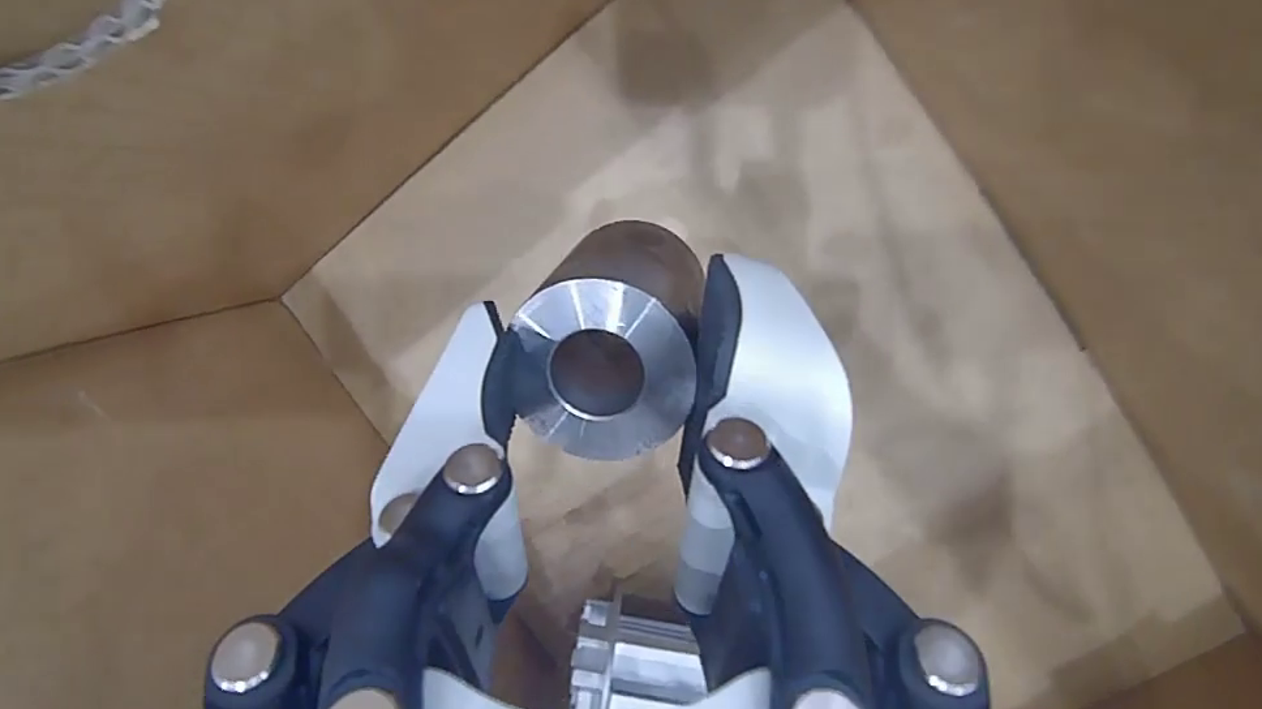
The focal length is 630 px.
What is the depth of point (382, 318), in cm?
23.2
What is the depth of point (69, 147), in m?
0.10
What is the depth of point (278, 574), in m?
0.17
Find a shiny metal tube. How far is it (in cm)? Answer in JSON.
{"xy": [571, 424], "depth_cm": 11.8}
